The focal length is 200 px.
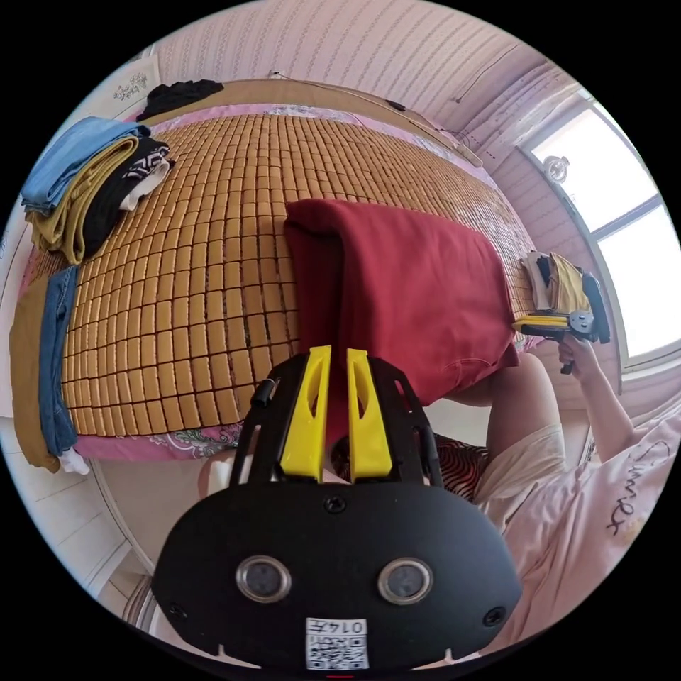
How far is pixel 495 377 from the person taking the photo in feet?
1.555

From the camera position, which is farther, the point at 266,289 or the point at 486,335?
the point at 486,335

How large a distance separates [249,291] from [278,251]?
7.3 centimetres

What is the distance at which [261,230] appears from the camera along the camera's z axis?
251 millimetres

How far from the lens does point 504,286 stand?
13.26 inches

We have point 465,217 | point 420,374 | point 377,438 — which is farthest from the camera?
point 465,217

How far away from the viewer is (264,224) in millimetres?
254

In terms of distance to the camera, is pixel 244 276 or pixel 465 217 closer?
pixel 244 276

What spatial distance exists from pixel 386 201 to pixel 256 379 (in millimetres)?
437

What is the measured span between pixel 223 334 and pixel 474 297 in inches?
16.31

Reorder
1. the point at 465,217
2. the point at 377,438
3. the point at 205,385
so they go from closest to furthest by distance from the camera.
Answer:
the point at 377,438, the point at 205,385, the point at 465,217

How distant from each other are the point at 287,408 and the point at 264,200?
13.66 inches

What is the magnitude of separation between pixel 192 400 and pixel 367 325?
0.221 meters

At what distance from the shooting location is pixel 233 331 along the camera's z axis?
21.8 cm

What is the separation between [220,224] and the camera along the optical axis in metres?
0.232

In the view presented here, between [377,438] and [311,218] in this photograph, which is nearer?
[377,438]

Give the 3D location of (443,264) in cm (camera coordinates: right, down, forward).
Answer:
(16.1, -13.3, 28.1)

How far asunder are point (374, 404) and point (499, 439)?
0.468m

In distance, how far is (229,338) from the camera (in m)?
0.215

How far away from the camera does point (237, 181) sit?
255 mm

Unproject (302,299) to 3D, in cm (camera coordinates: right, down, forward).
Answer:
(-5.1, -6.2, 24.3)

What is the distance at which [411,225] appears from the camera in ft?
0.846

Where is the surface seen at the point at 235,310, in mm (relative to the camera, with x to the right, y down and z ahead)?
(-133, -46, 223)
